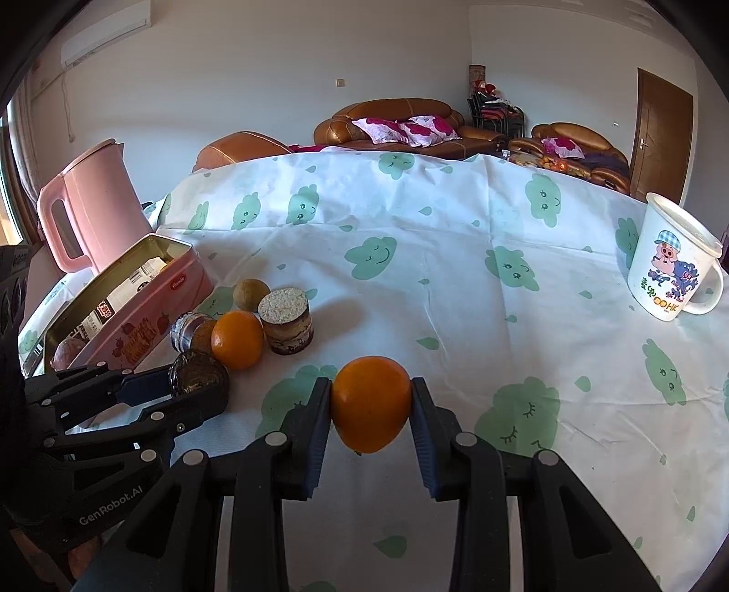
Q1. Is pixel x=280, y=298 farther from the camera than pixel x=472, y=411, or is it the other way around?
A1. pixel x=280, y=298

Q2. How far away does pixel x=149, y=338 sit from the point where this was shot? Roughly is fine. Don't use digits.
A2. nineteen centimetres

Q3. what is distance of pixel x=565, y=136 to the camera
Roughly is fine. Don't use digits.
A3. two hundred thirty centimetres

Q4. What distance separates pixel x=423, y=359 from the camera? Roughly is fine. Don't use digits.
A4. sixteen centimetres

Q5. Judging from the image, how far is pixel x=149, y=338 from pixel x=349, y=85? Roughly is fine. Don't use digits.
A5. three hundred ten centimetres

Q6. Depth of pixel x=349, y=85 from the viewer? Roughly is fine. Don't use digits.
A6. two hundred seventeen centimetres

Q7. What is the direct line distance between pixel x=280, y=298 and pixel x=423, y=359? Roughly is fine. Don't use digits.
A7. ten centimetres

